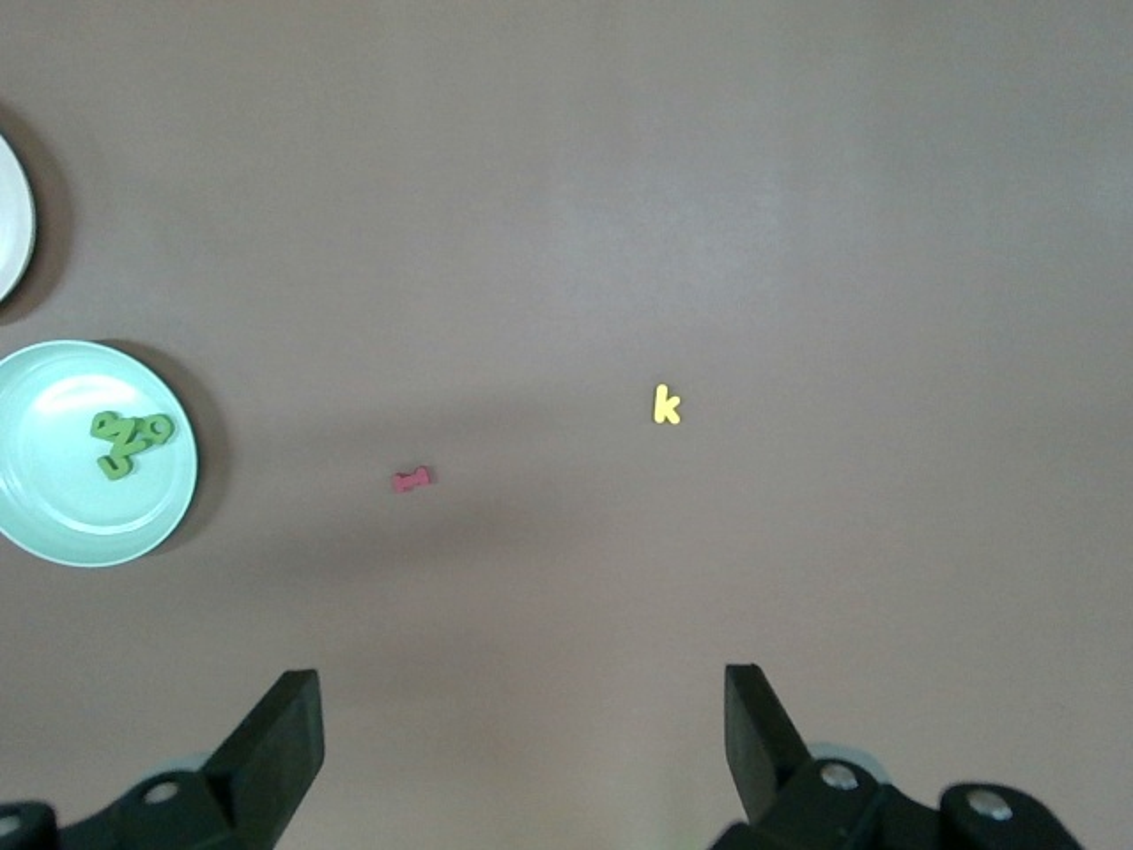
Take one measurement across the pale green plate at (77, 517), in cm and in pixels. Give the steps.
True span ≈ 19.3 cm
Opposite edges: (99, 346), (99, 565)
Span in the image = 565 − 346 = 219 px
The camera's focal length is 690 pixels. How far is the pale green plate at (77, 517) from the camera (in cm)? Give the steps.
Depth = focal length × true span ÷ span in the image = 690 × 19.3 ÷ 219 = 60.8 cm
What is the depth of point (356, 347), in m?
0.598
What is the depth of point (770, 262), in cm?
59.1
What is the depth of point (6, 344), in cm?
59.5
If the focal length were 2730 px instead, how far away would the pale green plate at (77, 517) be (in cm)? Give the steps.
Depth = focal length × true span ÷ span in the image = 2730 × 19.3 ÷ 219 = 240.6 cm
